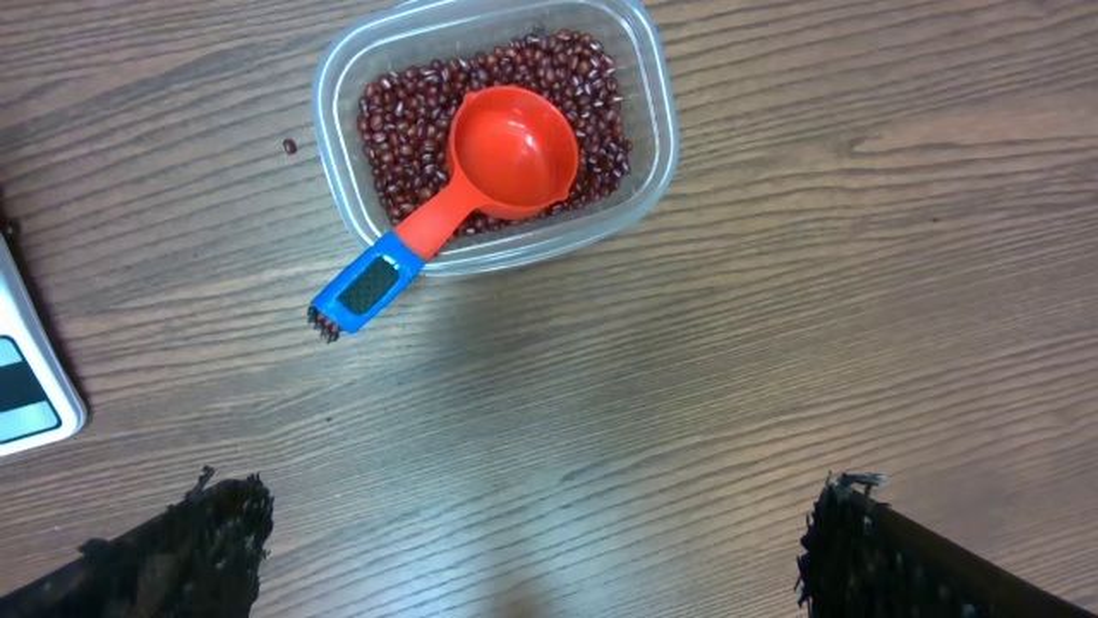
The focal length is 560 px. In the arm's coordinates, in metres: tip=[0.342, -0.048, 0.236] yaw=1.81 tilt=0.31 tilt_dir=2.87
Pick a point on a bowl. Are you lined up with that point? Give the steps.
Bowl: pixel (424, 31)
Going straight down, the gripper lands at: (484, 300)
Gap right in the picture: about -0.027 m
Gap up in the picture: about 0.130 m
Picture right, in the arm's axes = (cos(yaw), sin(yaw)) = (cos(1.81), sin(1.81)) = (-0.237, 0.972)
Picture up, in the arm's axes = (-sin(yaw), cos(yaw)) = (-0.972, -0.237)
Move = gap right * picture right + gap up * picture up = -0.027 * (-0.237, 0.972) + 0.130 * (-0.972, -0.237) = (-0.120, -0.057) m
New position = tip + move = (0.342, -0.048) + (-0.120, -0.057) = (0.222, -0.105) m
Distance to move = sqrt((-0.120)^2 + (-0.057)^2) = 0.133 m
Lined up (within 0.02 m)? 0.133 >= 0.02, so no
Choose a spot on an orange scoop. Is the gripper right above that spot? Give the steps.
Orange scoop: pixel (512, 151)
Going straight down, the gripper lands at: (484, 300)
Gap right in the picture: about 0.012 m
Gap up in the picture: about 0.080 m
Picture right, in the arm's axes = (cos(yaw), sin(yaw)) = (cos(1.81), sin(1.81)) = (-0.237, 0.972)
Picture up, in the arm's axes = (-sin(yaw), cos(yaw)) = (-0.972, -0.237)
Move = gap right * picture right + gap up * picture up = 0.012 * (-0.237, 0.972) + 0.080 * (-0.972, -0.237) = (-0.081, -0.007) m
New position = tip + move = (0.342, -0.048) + (-0.081, -0.007) = (0.261, -0.055) m
Distance to move = sqrt((-0.081)^2 + (-0.007)^2) = 0.081 m
Lined up (within 0.02 m)? 0.081 >= 0.02, so no
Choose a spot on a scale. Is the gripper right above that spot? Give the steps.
Scale: pixel (43, 412)
Going straight down, the gripper lands at: (484, 300)
Gap right in the picture: about -0.237 m
Gap up in the picture: about -0.054 m
Picture right, in the arm's axes = (cos(yaw), sin(yaw)) = (cos(1.81), sin(1.81)) = (-0.237, 0.972)
Picture up, in the arm's axes = (-sin(yaw), cos(yaw)) = (-0.972, -0.237)
Move = gap right * picture right + gap up * picture up = -0.237 * (-0.237, 0.972) + (-0.054) * (-0.972, -0.237) = (0.109, -0.218) m
New position = tip + move = (0.342, -0.048) + (0.109, -0.218) = (0.451, -0.266) m
Distance to move = sqrt(0.109^2 + (-0.218)^2) = 0.244 m
Lined up (within 0.02 m)? 0.244 >= 0.02, so no
